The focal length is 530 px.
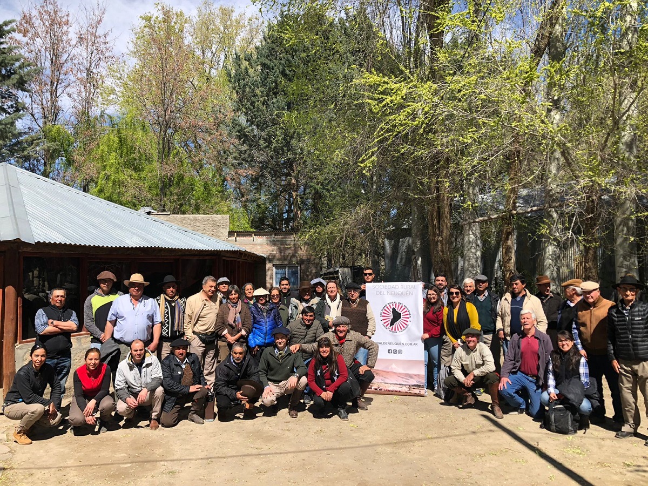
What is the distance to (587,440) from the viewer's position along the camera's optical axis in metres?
5.78

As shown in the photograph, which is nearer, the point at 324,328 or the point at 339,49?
the point at 324,328

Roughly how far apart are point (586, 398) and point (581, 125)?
568 cm

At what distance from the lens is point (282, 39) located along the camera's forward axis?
22.1m

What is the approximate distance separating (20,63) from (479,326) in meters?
27.6

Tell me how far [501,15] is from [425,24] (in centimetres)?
292

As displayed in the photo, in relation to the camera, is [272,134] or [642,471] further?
[272,134]

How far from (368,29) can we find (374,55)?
1.99ft

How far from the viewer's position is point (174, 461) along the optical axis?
5.29m

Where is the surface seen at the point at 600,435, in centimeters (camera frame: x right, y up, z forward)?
(312, -217, 595)

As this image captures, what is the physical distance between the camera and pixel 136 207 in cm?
2888

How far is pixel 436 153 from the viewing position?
1178cm

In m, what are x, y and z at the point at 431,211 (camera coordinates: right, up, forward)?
(2.82, 0.83, 13.86)

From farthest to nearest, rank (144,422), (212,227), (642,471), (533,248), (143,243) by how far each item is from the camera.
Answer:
(212,227)
(533,248)
(143,243)
(144,422)
(642,471)

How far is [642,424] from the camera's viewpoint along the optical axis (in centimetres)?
629

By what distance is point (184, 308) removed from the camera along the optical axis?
25.5ft

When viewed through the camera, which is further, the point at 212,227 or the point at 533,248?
the point at 212,227

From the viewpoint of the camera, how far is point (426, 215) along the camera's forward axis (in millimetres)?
15969

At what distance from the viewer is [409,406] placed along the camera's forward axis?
7242 millimetres

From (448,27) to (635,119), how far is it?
3.83m

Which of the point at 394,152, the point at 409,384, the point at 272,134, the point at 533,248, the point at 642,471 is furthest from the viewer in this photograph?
the point at 272,134

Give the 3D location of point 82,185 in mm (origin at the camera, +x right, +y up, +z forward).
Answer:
(-13028, 3107, 28500)

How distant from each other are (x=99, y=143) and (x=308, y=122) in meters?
17.7
